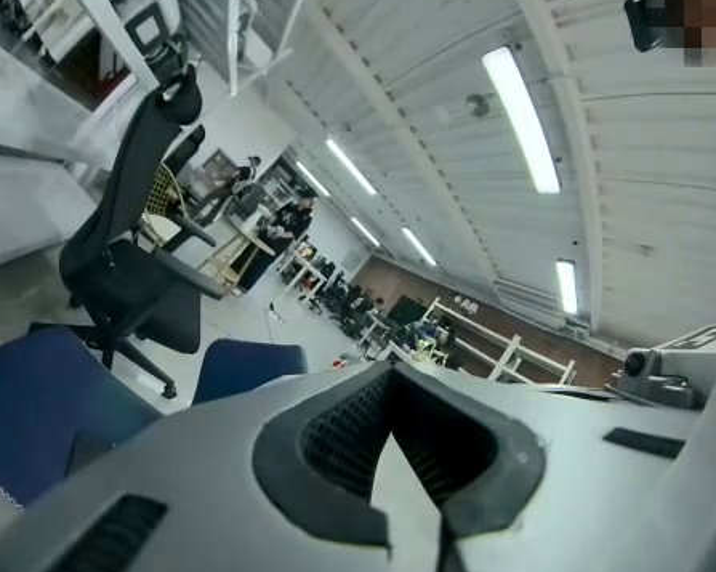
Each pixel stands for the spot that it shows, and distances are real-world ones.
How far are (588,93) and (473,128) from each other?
1.164m

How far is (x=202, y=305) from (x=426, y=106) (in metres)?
2.924

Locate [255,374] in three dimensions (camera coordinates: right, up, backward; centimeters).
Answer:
(-19.7, -17.2, -45.5)

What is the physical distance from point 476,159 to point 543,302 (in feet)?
9.054

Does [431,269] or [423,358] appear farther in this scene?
[431,269]

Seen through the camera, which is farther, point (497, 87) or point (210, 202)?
point (210, 202)

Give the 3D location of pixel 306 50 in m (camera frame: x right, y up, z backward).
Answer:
(-0.798, 3.072, -2.307)

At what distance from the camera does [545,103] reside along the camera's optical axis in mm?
1163

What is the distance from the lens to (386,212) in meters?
4.769

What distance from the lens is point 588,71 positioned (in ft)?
2.397

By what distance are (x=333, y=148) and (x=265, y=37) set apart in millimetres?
2325

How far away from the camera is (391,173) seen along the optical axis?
12.157ft

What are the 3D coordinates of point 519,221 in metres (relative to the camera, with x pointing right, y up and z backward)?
(2.018, 0.754, -2.545)

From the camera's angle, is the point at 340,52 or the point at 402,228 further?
the point at 402,228

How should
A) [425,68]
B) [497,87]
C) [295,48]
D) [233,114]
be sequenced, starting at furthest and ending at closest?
[233,114]
[295,48]
[425,68]
[497,87]

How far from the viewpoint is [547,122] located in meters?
1.286

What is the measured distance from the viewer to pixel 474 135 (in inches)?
77.00

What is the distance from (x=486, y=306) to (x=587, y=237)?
2882 mm

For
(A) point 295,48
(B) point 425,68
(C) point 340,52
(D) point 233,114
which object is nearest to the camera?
(B) point 425,68

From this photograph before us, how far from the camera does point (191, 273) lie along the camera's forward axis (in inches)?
25.53

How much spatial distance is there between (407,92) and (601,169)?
6.752 feet

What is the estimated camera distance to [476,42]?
3.652 feet

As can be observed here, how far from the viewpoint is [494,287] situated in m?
4.137
